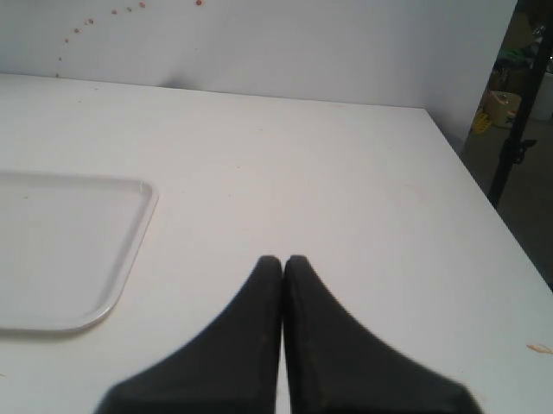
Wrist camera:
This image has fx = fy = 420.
How far do the fingertips need to slide left or right to match up with the tray at x=60, y=250?

7.3 inches left.

Advance the TCP 6.9 inches along its approach direction: would it remain short of the tray at x=60, y=250?

Yes.

